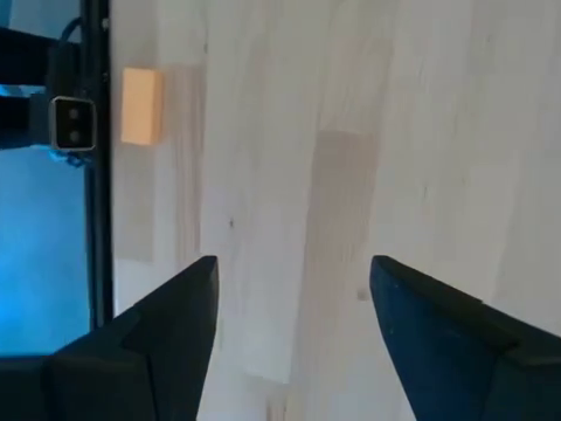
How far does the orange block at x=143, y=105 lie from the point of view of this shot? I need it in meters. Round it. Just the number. 0.32
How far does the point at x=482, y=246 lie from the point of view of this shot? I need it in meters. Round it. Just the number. 0.28
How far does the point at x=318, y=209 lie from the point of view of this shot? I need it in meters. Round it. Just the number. 0.30
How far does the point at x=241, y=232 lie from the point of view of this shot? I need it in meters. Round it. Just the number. 0.33
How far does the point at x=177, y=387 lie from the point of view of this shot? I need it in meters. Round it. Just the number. 0.07
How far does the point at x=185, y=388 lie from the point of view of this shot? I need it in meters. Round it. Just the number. 0.07
